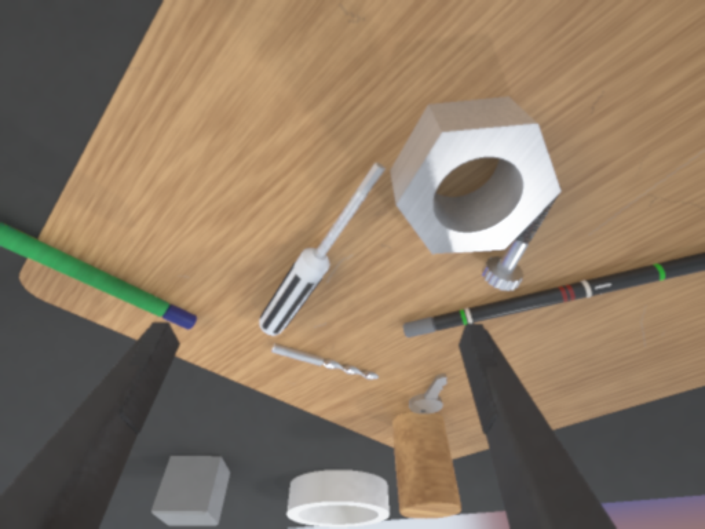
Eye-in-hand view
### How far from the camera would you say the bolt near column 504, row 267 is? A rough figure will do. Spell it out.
One hundred twenty-seven millimetres

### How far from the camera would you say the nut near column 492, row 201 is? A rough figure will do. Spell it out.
One hundred seven millimetres

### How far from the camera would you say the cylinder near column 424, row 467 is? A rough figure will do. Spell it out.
Two hundred two millimetres

